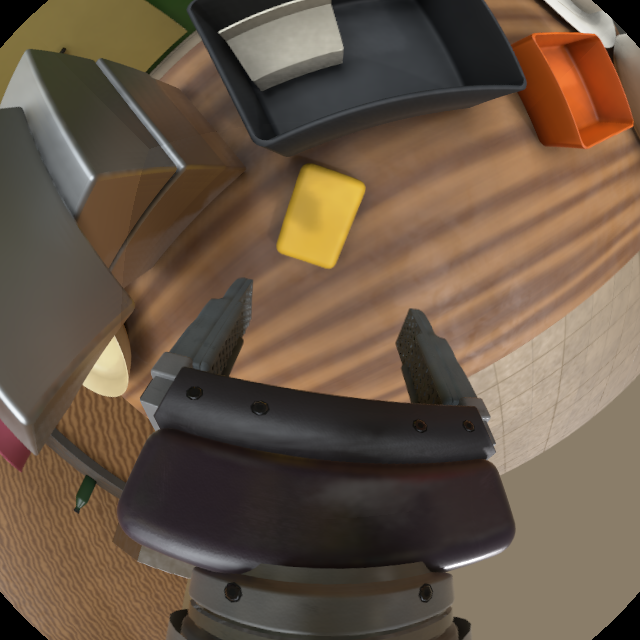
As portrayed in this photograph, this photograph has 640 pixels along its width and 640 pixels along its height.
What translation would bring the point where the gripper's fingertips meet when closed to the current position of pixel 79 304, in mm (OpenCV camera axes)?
(-80, -1, -101)

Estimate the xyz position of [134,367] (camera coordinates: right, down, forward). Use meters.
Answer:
(-0.326, 0.083, 0.356)

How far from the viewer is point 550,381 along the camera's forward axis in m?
1.420

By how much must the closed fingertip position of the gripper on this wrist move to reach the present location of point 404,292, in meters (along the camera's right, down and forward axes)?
(0.087, -0.026, 0.113)

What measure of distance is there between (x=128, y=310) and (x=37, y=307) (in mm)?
35

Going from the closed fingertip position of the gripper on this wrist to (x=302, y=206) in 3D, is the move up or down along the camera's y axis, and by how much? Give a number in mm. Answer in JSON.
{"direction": "up", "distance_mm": 94}

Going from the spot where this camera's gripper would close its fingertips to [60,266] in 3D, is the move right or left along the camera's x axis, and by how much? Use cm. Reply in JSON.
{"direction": "left", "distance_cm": 8.8}

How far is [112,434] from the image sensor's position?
73.7 cm

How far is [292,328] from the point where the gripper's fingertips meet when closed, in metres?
0.149

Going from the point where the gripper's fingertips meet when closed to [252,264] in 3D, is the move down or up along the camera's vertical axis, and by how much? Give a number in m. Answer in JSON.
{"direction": "up", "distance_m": 0.054}

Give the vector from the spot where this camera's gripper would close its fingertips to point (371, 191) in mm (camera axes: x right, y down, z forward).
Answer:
(42, -116, 59)

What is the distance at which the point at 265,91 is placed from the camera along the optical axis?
15.8cm

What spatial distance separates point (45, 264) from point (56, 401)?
4.3 cm

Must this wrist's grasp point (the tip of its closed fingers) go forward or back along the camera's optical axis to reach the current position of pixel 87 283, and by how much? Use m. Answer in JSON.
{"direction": "back", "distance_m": 0.096}

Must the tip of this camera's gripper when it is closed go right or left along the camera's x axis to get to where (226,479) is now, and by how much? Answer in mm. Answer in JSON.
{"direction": "left", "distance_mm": 24}

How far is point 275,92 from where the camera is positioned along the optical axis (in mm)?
159

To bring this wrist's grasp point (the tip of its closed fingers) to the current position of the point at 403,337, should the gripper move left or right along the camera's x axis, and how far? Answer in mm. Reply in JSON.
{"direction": "right", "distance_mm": 46}

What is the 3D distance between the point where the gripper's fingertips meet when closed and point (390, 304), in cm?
14.2

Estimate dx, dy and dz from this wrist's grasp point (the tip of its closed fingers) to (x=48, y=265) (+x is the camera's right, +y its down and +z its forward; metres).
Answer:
(-0.089, -0.013, -0.109)

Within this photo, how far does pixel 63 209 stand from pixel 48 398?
6.7cm
